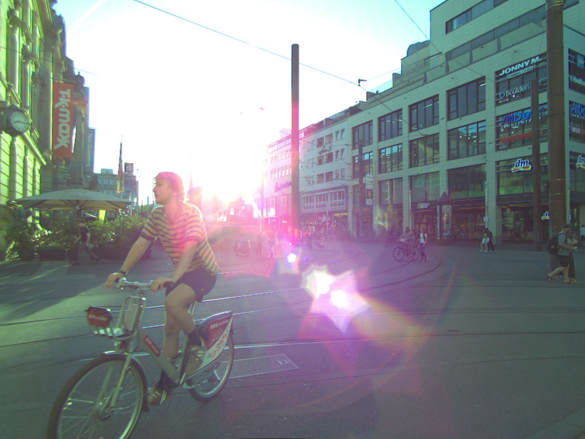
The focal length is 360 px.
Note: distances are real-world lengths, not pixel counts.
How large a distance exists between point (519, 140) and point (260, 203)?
47763mm

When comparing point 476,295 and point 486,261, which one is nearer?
point 476,295

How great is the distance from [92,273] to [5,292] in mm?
2987

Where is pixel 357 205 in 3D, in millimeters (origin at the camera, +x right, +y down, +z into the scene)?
(9765, -2123, 55180)

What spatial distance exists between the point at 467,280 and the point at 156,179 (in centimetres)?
992

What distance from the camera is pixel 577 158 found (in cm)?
3383

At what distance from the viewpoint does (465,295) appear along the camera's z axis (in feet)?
26.0

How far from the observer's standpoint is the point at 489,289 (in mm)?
8603

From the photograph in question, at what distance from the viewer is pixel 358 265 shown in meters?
14.4

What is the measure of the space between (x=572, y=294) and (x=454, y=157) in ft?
118

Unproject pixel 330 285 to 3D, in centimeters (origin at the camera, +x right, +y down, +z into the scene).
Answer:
(96, 163, 925)

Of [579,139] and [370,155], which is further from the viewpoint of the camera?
[370,155]

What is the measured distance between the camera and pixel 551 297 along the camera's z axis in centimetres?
769

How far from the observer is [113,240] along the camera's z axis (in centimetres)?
1601

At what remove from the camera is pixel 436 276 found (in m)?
10.9

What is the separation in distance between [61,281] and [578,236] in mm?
38825

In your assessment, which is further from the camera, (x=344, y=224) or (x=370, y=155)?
(x=344, y=224)

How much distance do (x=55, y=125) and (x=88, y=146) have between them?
894 inches

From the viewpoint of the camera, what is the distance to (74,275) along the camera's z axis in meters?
10.7

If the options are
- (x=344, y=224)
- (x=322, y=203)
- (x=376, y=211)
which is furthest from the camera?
(x=344, y=224)

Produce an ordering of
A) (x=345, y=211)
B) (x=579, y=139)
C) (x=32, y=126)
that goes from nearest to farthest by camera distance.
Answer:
(x=32, y=126), (x=579, y=139), (x=345, y=211)

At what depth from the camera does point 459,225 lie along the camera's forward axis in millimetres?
45910

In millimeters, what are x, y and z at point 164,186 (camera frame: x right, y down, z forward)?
(-990, -243, 2739)
